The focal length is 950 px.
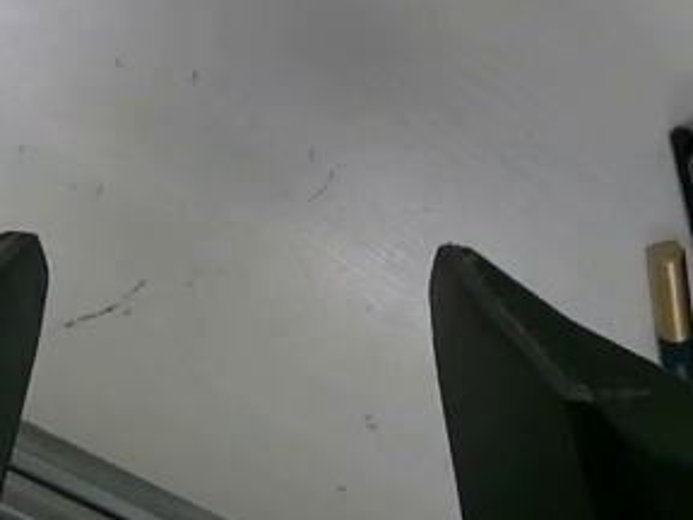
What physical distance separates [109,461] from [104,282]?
0.094m

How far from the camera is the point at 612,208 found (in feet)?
1.202

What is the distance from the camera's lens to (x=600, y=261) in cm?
37.9

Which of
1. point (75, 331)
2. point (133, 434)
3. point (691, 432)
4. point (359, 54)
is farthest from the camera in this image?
point (133, 434)

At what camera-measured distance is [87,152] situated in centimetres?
33.2

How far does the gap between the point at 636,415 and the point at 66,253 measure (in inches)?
11.88

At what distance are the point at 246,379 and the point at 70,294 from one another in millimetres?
81

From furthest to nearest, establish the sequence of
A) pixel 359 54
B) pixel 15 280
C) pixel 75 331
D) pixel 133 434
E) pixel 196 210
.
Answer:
1. pixel 133 434
2. pixel 75 331
3. pixel 196 210
4. pixel 359 54
5. pixel 15 280

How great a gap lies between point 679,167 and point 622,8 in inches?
2.64

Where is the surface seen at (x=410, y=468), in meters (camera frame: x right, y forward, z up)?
(0.027, 0.432, -0.090)

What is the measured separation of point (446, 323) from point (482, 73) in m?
0.208

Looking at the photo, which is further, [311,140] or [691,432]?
[311,140]

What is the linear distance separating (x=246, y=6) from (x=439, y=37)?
0.219 feet

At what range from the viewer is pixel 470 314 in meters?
0.122

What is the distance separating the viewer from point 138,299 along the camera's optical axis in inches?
14.54

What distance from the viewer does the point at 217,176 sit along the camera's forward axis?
34.3 cm

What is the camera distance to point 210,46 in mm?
315

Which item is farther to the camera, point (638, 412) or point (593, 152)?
point (593, 152)

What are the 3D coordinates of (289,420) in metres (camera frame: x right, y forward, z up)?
(-0.025, 0.410, -0.067)

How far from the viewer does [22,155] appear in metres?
0.330

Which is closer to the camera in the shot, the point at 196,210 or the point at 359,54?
the point at 359,54

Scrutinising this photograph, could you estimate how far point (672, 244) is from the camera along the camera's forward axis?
14.77 inches

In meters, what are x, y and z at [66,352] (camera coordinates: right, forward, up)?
(-0.113, 0.380, -0.037)
